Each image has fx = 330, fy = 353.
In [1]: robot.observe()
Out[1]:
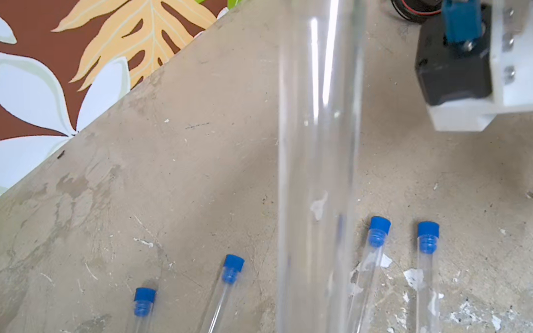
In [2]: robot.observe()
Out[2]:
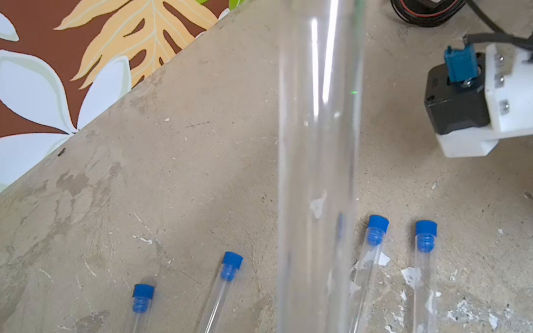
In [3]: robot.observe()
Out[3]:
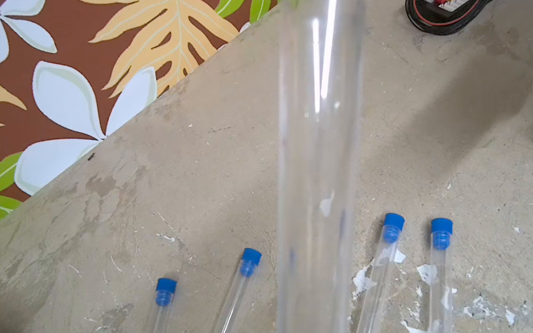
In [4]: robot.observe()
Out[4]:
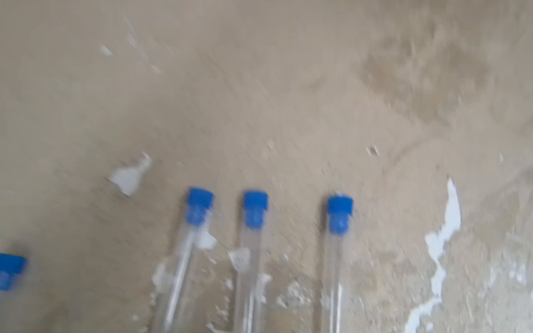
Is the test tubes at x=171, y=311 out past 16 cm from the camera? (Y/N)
Y
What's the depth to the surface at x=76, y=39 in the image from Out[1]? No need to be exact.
45 cm
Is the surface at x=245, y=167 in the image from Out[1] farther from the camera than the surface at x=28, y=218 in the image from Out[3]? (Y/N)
N
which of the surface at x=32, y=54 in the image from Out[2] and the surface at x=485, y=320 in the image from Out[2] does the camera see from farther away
The surface at x=32, y=54 in the image from Out[2]
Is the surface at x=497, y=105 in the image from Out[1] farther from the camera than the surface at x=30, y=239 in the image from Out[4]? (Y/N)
N
